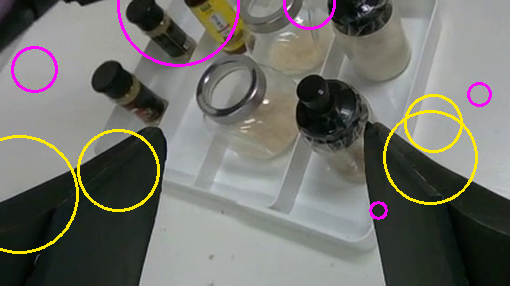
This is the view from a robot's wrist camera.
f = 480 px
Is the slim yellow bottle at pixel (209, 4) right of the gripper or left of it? left
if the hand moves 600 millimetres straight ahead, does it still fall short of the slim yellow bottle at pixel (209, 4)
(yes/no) no
